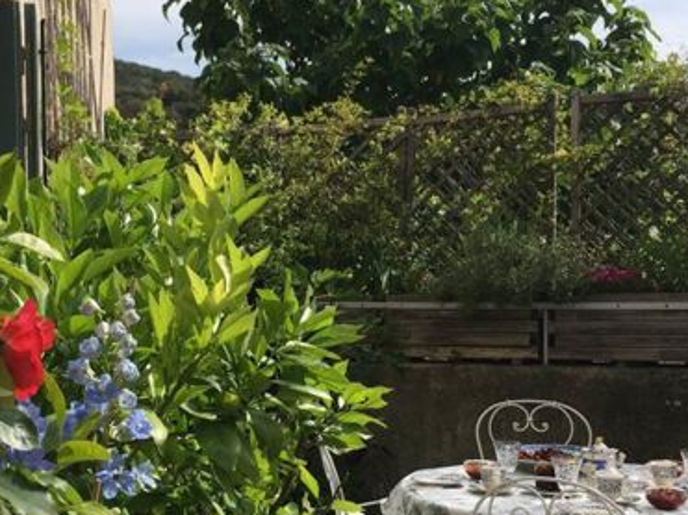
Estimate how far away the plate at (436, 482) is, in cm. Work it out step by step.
Endpoints: (413, 482), (465, 482)
True size ~ 18.2 cm
Size in the image = 465 - 413 = 52 px
Focal length ~ 1230 px
Depth = focal length * true size / size in the image = 1230 * 18.2 / 52 = 430.5 cm
